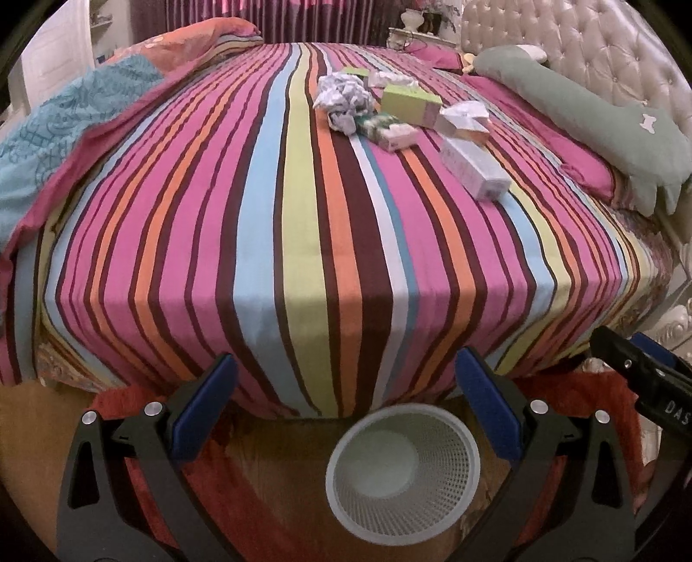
Say which is more distant from the camera: pixel (x=427, y=294) or pixel (x=460, y=209).
Answer: pixel (x=460, y=209)
Is the separation between pixel (x=322, y=486) and the camera under 30 centimeters? Yes or no?
Answer: No
At what distance from the camera does pixel (x=217, y=202) appear? Use centimeters.
Answer: 22.3
